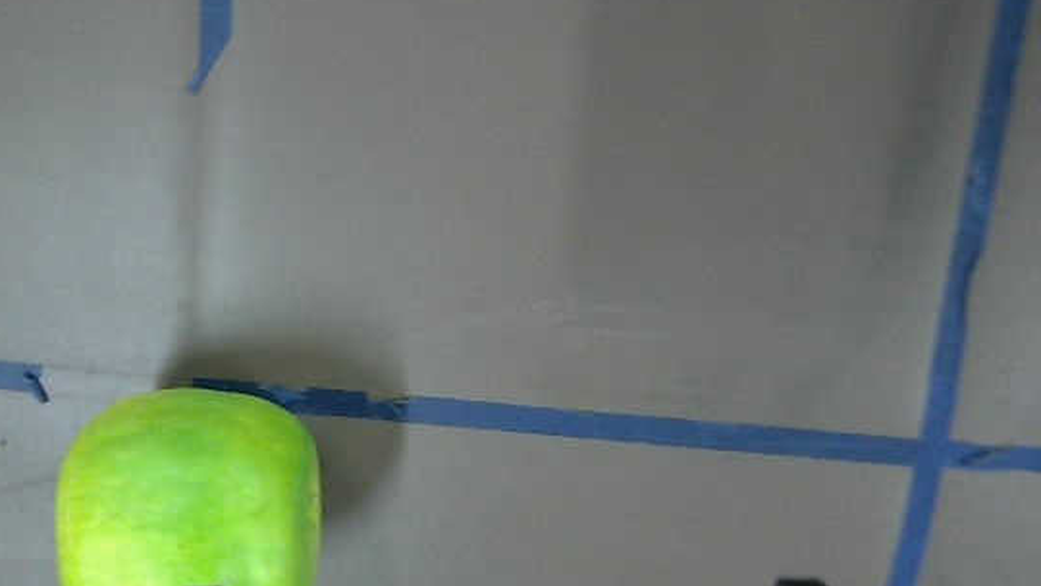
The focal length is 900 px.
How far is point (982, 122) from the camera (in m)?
0.28
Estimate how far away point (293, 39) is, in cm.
27.8
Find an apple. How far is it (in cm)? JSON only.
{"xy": [189, 492], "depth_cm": 24.0}
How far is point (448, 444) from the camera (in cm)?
30.5
